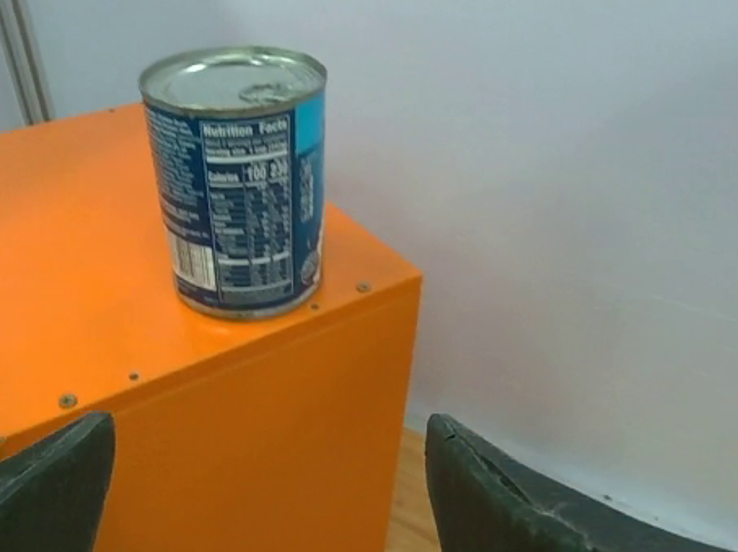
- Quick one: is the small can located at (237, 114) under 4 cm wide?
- No.
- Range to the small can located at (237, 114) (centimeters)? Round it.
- Roughly 26 cm from the viewpoint.
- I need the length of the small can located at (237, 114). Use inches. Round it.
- I'd say 5 in.
